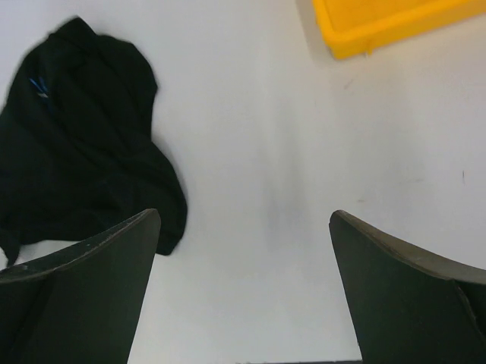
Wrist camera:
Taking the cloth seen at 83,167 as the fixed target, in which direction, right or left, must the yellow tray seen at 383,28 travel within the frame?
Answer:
left
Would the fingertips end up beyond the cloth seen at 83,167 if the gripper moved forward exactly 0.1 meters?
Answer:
nope
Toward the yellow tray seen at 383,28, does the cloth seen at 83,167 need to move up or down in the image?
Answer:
up
